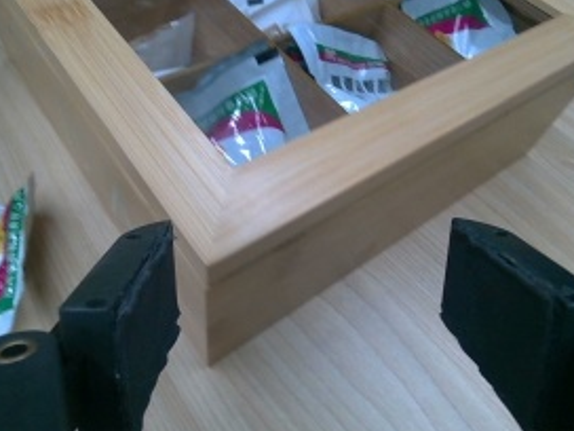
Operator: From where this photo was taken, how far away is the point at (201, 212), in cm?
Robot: About 12.7cm.
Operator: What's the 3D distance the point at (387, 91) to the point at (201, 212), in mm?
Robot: About 137mm.
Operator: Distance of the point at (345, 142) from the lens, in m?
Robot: About 0.149m.
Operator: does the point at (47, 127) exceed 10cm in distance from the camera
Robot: Yes.
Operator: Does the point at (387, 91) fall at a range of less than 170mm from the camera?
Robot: No.
